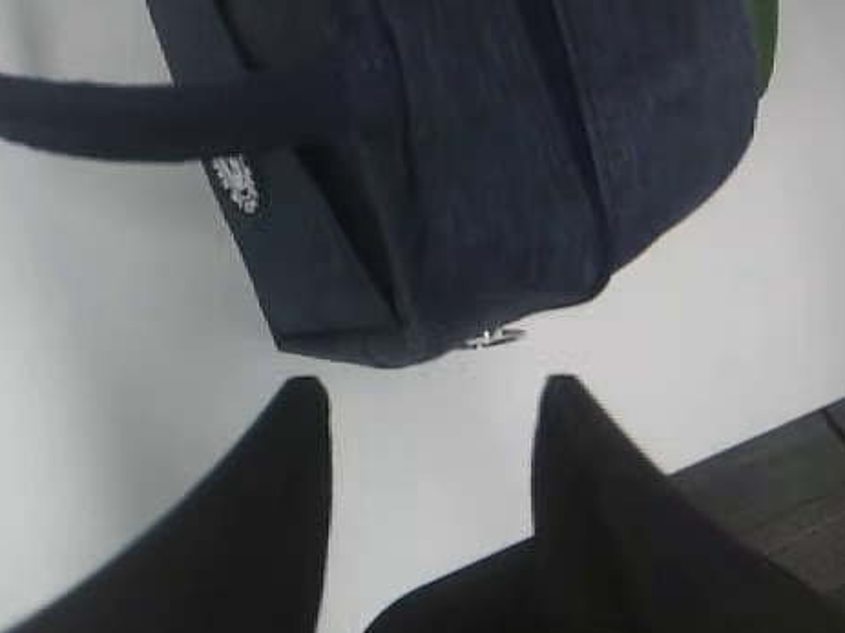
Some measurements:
the lunch bag located at (437, 51) depth along approach from fingertips: 9 centimetres
required vertical fingertip shift to the lunch bag located at (437, 51), wrist frame: Up: 4 centimetres
